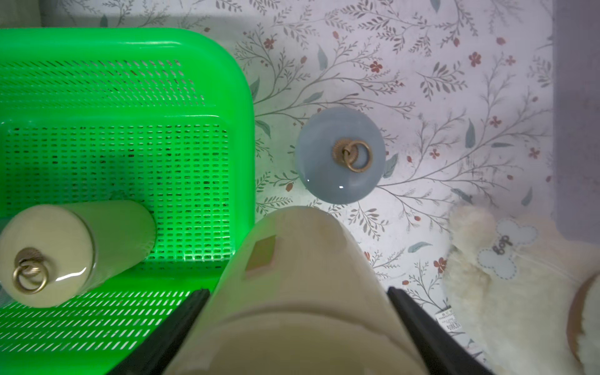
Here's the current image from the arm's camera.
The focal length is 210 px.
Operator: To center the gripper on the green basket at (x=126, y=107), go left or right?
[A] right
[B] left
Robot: B
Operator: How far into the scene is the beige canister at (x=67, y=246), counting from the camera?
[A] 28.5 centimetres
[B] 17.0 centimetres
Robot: B
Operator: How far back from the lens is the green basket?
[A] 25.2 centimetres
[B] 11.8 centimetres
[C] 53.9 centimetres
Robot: A
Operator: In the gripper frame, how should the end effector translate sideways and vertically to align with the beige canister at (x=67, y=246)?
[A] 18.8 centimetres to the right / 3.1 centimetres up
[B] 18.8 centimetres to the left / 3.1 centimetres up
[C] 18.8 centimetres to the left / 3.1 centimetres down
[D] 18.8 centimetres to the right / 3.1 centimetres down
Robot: C
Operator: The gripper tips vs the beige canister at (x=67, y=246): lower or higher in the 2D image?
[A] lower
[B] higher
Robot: A
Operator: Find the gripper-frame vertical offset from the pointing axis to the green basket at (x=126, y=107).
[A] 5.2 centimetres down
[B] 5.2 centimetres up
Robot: B
